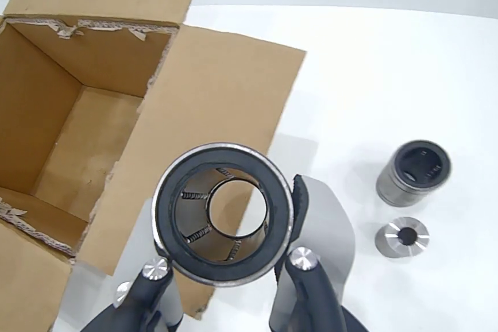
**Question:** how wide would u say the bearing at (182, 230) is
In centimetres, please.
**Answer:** about 5.1 cm

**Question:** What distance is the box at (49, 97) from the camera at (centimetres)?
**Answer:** about 44.0 cm

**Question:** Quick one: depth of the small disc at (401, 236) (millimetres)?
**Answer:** about 258 mm

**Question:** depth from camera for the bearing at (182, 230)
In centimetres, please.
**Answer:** about 10.5 cm

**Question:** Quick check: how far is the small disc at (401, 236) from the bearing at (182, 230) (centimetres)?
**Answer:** about 23.9 cm

